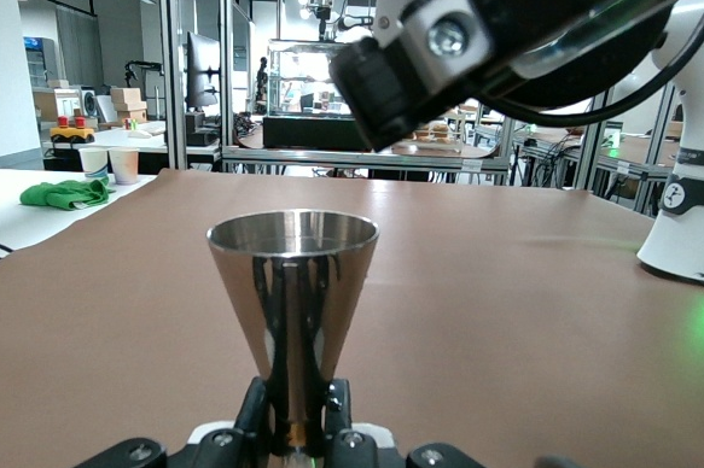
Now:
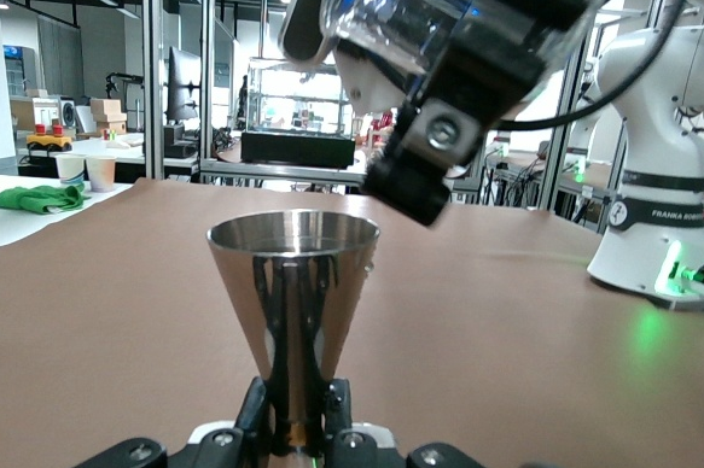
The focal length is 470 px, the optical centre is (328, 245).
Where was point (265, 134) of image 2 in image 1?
[286, 118]
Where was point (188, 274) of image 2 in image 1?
hidden
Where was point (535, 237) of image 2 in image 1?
[575, 220]
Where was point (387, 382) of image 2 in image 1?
[436, 390]
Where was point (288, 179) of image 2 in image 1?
[310, 164]
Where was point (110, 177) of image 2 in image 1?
[134, 169]
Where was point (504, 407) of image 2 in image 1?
[566, 417]
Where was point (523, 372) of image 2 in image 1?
[582, 375]
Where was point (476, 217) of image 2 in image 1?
[508, 200]
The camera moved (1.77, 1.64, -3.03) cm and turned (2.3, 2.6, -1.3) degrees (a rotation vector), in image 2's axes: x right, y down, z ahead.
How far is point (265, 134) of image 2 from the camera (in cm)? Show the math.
Match in image 1: (286, 118)
Lens distortion: small
Corrected for the turn = (286, 118) rotated by (-2.3, -2.6, 1.3) degrees = (268, 136)
Disparity in x = 268 - 265 = 3 px, too small to triangulate
Depth ≈ 194.3 cm
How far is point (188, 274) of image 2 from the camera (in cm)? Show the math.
Match in image 1: hidden, so can't triangulate
Depth ≈ 66.0 cm
